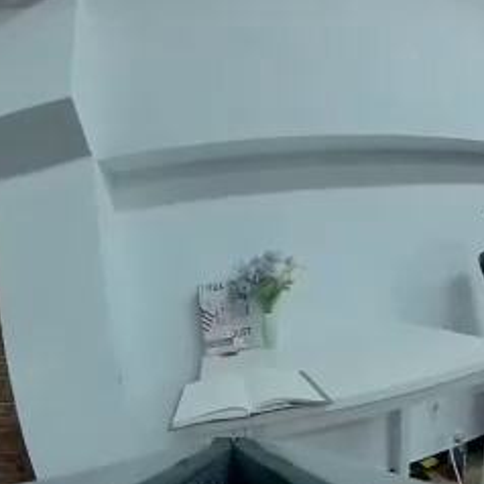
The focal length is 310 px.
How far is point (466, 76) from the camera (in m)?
1.052
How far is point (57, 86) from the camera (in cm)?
75.6
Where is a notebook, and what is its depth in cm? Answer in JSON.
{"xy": [230, 397], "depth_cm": 60.8}
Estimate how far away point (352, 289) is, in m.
1.166
